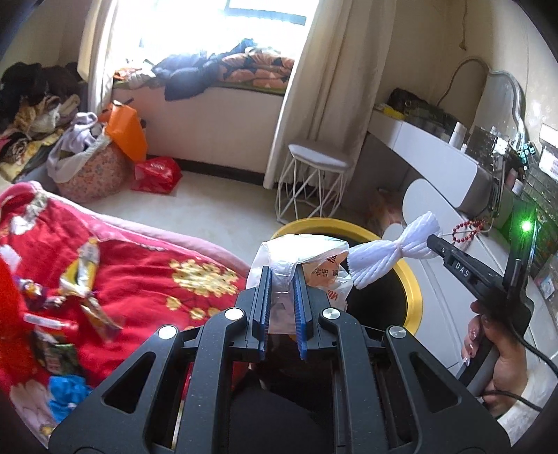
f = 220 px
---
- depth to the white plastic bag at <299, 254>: 0.117m
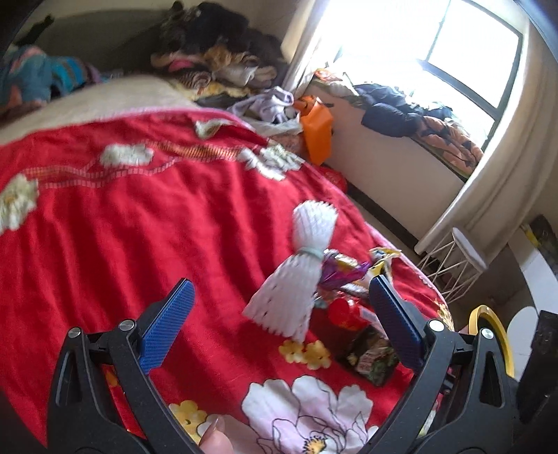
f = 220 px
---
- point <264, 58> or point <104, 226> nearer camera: point <104, 226>
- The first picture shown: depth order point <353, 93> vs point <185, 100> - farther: point <185, 100>
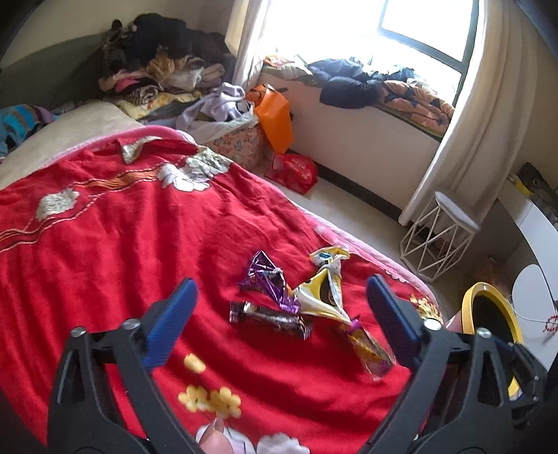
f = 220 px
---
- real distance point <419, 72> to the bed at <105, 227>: 1.678m
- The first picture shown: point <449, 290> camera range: 0.394m
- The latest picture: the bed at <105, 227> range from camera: 0.219m
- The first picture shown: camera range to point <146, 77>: 1.038m
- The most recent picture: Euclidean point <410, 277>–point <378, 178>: 1.192m
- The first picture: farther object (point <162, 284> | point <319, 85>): point <319, 85>
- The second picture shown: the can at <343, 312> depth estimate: 0.171m
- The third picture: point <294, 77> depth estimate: 1.293m
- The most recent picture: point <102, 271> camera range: 0.167m
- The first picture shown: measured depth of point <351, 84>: 0.977m
